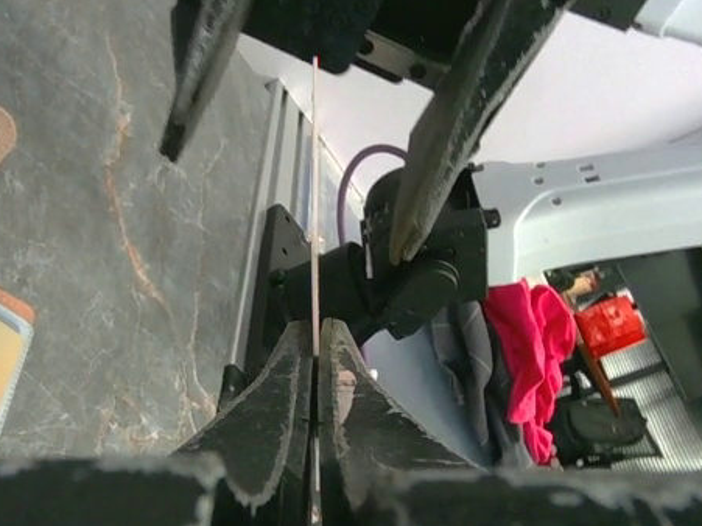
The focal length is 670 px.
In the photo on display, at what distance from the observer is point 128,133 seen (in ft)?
1.254

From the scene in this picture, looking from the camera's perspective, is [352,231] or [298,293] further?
[352,231]

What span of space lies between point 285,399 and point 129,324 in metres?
0.239

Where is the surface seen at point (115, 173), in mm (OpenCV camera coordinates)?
(-126, -48, 355)

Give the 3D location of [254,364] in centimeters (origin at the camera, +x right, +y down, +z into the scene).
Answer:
(-5.7, 5.9, 39.3)

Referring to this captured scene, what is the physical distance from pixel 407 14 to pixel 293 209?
35.0 centimetres

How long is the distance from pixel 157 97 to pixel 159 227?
0.109 meters

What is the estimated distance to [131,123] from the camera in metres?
0.389

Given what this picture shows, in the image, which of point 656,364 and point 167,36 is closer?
point 167,36

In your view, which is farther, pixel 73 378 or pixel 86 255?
pixel 86 255

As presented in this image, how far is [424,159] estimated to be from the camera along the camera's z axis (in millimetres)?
180

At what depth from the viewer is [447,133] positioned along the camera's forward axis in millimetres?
173

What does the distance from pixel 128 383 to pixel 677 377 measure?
13.804ft

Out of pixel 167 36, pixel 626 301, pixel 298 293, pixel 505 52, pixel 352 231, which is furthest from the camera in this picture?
pixel 626 301

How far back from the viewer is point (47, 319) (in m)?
0.269

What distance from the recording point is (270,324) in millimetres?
423

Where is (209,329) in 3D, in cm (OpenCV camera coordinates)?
(-8.0, 3.7, 37.7)

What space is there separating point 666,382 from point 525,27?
14.418ft

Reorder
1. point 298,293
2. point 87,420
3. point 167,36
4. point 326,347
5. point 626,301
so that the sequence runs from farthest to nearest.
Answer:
point 626,301
point 167,36
point 298,293
point 87,420
point 326,347

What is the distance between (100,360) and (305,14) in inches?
6.71

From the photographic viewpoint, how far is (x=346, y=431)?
85 millimetres

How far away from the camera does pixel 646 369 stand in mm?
4117

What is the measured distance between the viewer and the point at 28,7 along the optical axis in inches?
13.53
